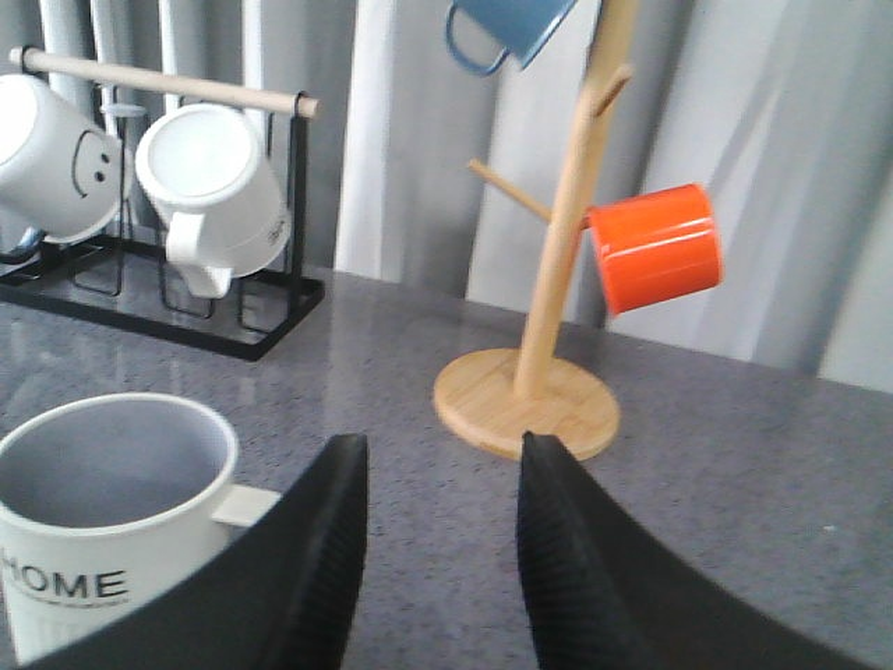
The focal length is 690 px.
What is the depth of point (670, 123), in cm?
55.3
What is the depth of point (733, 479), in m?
0.447
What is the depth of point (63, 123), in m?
0.480
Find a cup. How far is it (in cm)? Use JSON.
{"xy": [205, 177], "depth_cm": 43.2}
